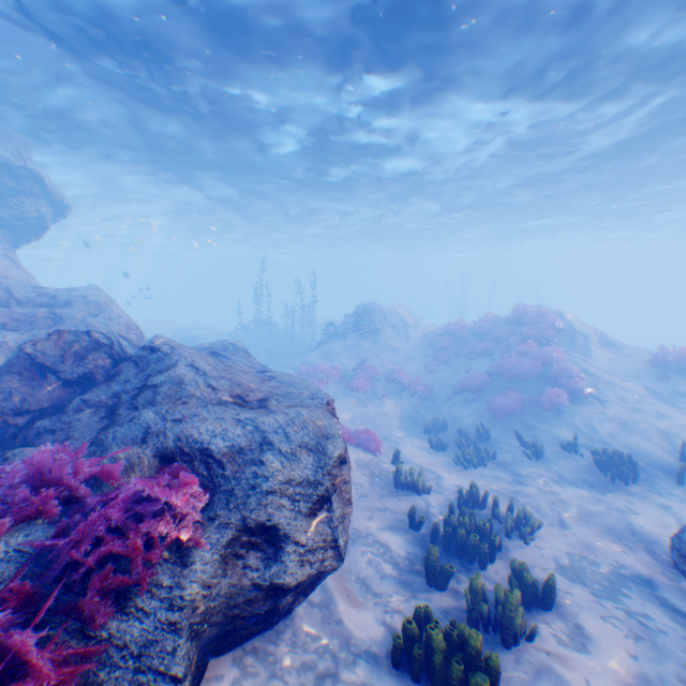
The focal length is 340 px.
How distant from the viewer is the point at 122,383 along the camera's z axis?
6.39m

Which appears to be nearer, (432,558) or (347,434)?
(432,558)

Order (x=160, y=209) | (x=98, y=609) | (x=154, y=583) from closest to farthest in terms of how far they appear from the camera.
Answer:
1. (x=98, y=609)
2. (x=154, y=583)
3. (x=160, y=209)

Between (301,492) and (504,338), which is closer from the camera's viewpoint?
(301,492)

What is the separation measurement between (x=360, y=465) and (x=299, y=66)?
13.2m

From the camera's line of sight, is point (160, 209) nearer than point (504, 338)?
No

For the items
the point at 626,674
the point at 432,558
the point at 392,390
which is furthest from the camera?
the point at 392,390

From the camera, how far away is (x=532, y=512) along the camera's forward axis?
27.3 feet

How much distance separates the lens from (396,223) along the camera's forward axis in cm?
3491

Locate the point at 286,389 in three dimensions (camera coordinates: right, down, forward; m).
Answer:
(-1.19, 0.99, 7.26)

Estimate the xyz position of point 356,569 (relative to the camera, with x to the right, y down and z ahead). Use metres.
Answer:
(0.24, 4.03, 6.09)

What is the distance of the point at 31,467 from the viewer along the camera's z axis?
3705 millimetres

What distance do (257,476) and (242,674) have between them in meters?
1.94

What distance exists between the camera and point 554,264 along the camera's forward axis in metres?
71.2

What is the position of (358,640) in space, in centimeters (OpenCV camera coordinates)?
(20, 382, 441)

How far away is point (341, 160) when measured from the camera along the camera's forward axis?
19.4 m

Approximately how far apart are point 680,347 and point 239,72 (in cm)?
2078

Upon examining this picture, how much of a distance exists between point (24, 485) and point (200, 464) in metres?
1.67

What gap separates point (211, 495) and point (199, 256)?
6434 centimetres

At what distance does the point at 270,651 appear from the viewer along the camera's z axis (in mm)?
4016

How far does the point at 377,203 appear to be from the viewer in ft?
91.1

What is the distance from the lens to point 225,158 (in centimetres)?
1917

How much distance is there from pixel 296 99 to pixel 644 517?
17.3 metres
